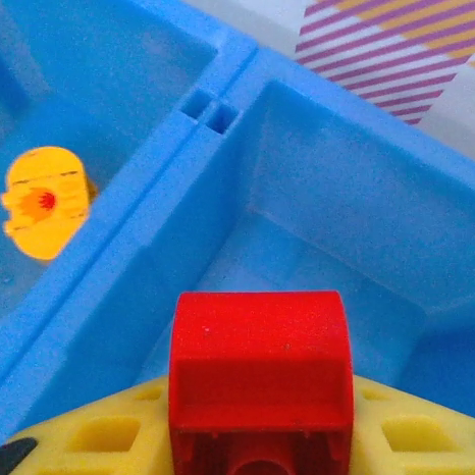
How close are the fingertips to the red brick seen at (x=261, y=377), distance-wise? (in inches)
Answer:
1.1 in.
